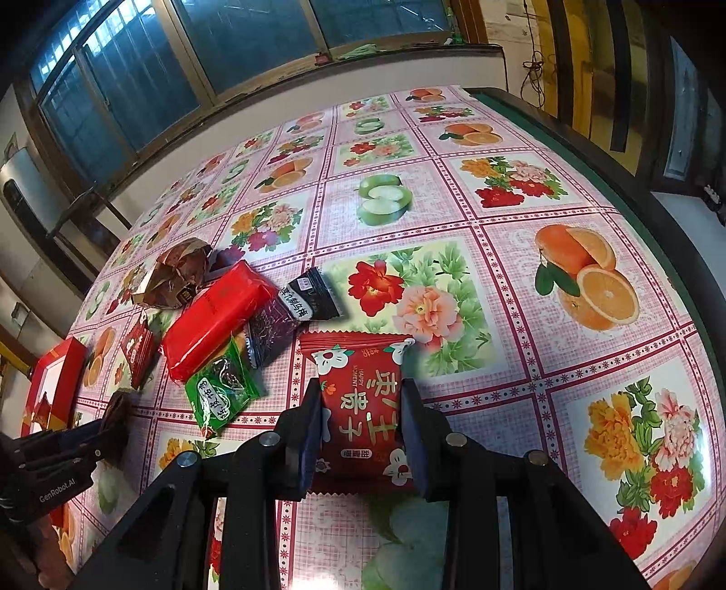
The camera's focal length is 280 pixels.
Q: how far away is the point at (342, 104) from the camera in this shot
[cm] Number only.
A: 47.2
Q: The point at (457, 370) vs the point at (369, 249), which is nearer the lens?
A: point at (457, 370)
Q: distance from camera to the red flowered snack packet at (361, 408) in cm? Number only.
A: 10.5
Q: Find the distance between the point at (573, 371) and the camera. [cm] Number only.
A: 10.9
Q: What's the camera's distance to the point at (308, 543) in cm? Number only.
A: 9.7
Q: From where the camera stands, is the point at (379, 488) or the point at (540, 346) closer?
A: point at (379, 488)
